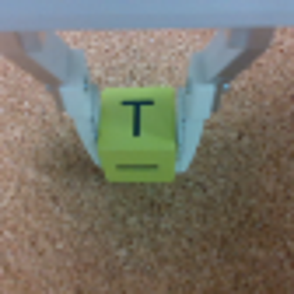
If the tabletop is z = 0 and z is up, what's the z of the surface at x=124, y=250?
0 millimeters
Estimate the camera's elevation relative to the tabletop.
171 millimeters
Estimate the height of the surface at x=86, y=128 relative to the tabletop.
35 millimeters
